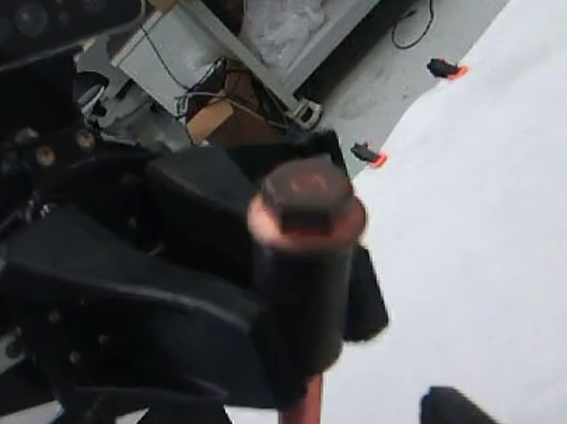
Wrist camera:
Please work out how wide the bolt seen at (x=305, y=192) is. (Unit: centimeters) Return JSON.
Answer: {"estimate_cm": 1.3}
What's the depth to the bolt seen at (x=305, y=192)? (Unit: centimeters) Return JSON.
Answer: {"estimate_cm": 11.3}
